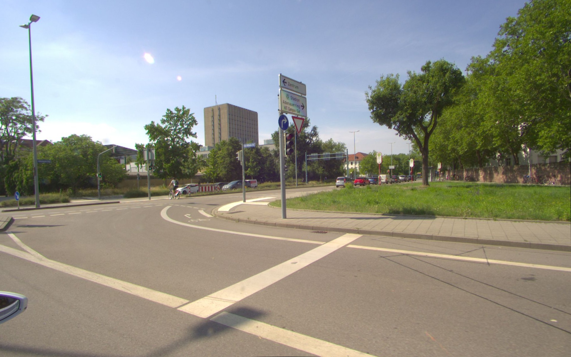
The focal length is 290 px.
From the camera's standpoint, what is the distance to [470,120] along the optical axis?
37250mm

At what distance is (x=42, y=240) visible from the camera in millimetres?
8046

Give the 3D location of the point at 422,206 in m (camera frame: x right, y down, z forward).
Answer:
(5.53, 0.89, 11.83)

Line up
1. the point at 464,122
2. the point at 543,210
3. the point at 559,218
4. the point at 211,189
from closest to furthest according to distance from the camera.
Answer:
the point at 559,218, the point at 543,210, the point at 211,189, the point at 464,122

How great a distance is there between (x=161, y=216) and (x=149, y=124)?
4353cm

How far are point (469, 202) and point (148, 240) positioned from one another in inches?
480

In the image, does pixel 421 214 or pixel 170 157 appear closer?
pixel 421 214

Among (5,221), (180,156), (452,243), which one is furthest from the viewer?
(180,156)

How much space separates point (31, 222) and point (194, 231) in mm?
7610

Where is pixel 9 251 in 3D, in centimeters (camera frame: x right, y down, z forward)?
(-634, 149, 669)

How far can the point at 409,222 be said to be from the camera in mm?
9639

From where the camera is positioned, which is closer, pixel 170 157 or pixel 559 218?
pixel 559 218

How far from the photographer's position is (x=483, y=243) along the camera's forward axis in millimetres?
7050

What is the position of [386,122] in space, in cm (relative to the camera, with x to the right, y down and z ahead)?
(859, -511, 2504)

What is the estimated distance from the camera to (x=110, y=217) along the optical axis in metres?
13.1

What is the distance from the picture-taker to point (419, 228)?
8689mm

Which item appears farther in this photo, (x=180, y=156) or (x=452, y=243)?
(x=180, y=156)

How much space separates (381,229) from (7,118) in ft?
214

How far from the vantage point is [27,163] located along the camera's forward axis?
126 feet

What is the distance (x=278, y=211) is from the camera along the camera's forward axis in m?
13.5

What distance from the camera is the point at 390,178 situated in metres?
63.6

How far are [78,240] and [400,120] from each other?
2319 cm

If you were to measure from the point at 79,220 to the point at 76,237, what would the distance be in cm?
441
